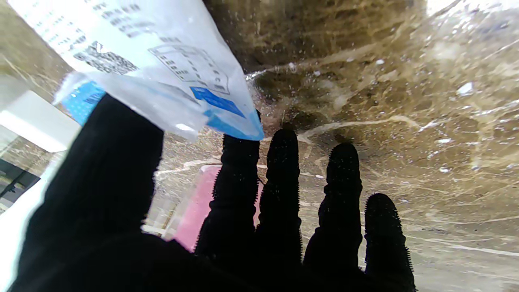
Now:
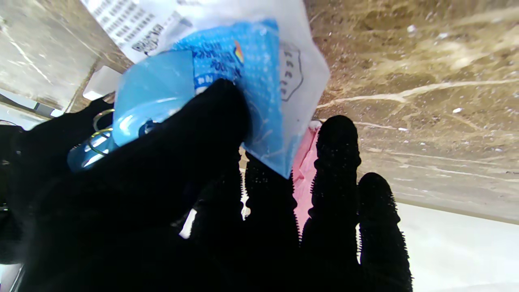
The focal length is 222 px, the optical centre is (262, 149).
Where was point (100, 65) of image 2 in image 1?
[24, 88]
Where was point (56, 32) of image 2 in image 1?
out of view
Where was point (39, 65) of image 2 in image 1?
out of view
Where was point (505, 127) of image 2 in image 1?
[400, 174]
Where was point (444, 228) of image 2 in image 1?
out of view
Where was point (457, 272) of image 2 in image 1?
out of view
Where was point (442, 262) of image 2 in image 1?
out of view
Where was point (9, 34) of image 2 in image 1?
out of view
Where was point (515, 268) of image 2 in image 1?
out of view
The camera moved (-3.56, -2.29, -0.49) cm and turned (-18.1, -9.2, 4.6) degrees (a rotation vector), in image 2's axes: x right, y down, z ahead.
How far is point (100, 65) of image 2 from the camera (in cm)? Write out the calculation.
Match in image 1: (24, 88)
Lens distortion: too large to triangulate
Depth ≈ 21.7 cm
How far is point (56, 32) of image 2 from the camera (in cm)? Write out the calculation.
Match in image 1: out of view, so can't triangulate
Depth ≈ 17.7 cm
